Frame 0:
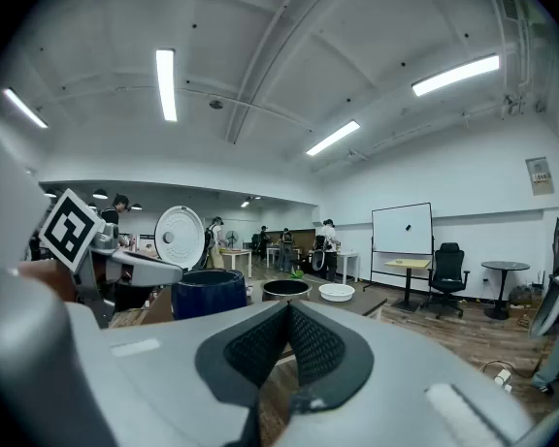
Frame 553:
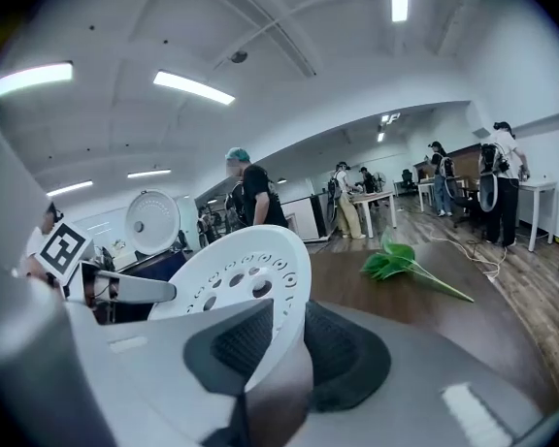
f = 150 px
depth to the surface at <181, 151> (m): 4.14
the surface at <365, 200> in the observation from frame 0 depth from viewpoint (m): 3.05
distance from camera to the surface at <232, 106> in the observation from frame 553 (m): 3.00
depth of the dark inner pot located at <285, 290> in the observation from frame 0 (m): 0.71
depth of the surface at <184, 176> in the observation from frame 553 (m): 5.20
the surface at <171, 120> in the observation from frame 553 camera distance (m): 2.67
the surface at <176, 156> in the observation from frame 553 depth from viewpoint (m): 4.19
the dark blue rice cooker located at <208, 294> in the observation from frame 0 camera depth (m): 0.41
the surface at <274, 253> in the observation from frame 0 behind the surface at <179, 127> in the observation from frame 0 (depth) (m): 2.82
